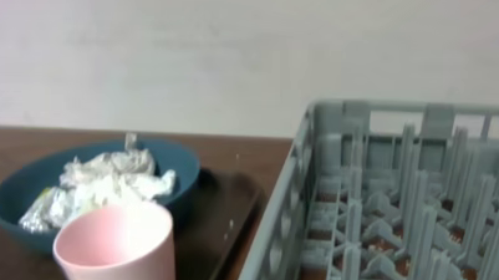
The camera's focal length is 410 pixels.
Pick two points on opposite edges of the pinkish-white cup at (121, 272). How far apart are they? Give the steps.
True size: about 6.7 cm
Edge pixels: (67, 276), (174, 270)
Size in pixels = sqrt((174 - 67)^2 + (276 - 270)^2) = 107 px
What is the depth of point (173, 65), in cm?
59.3
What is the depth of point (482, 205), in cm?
33.6
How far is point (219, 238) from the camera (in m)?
0.405
